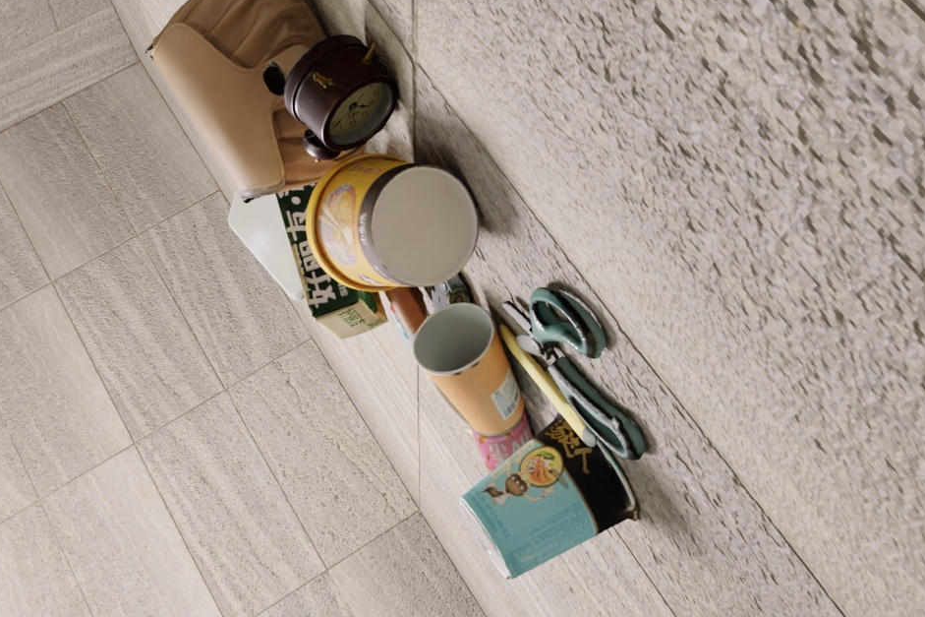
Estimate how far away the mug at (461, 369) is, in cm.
84.4
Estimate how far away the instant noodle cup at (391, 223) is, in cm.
73.1
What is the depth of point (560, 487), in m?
0.708
